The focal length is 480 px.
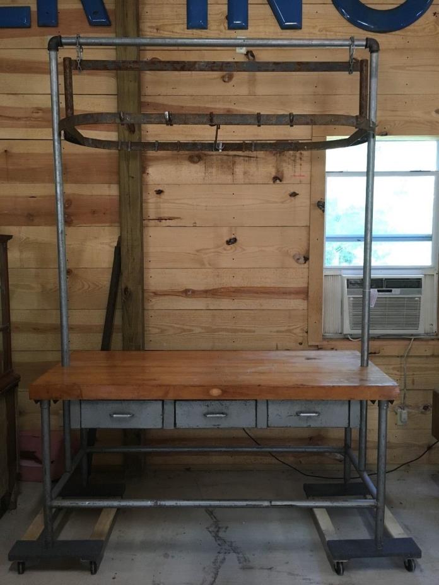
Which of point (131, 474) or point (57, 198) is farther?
point (131, 474)

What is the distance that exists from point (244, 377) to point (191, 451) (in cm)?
76

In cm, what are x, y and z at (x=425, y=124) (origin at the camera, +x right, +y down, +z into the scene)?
(112, -92, 264)

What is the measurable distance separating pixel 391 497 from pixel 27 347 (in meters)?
2.15

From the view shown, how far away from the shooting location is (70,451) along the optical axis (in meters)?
2.31

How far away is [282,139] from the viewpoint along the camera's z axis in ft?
8.74

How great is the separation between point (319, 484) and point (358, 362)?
2.49ft

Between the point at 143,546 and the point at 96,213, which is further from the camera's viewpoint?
the point at 96,213

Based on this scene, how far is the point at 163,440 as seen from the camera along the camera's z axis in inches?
110

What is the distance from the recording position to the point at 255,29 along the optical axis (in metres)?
2.59

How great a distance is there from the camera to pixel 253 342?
9.04 ft

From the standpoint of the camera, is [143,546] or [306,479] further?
[306,479]

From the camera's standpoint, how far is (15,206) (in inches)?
106

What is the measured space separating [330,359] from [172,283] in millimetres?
979

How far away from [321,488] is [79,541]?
1201 millimetres

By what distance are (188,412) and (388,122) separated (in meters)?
1.89

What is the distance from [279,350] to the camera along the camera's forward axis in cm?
271

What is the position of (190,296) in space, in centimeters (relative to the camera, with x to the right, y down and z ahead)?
(-16, 2, 274)

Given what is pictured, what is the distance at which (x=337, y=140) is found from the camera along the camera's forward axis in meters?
2.27

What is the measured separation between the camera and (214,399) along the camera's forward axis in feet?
6.09

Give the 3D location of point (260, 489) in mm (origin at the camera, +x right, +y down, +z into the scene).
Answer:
(222, 1060, 2605)
